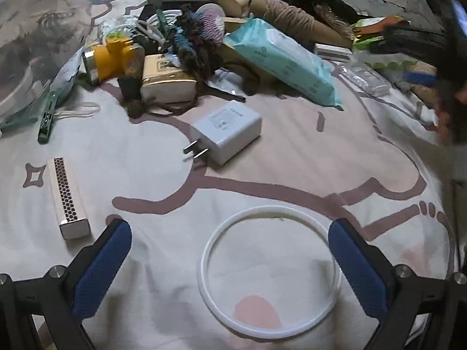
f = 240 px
Give me the depth of the green clothespin. (in cm) Digits only.
17.2
Determine the physical width of the white plug adapter. (in cm) Digits only.
3.6
What's the camera's distance to the teal wipes pack? (in cm) Digits only.
22.6
Which object lies further away from the lens, the cream box or the perforated pink bar?
cream box
What's the range from the camera to the white plug adapter? (in cm) Digits only.
17.1
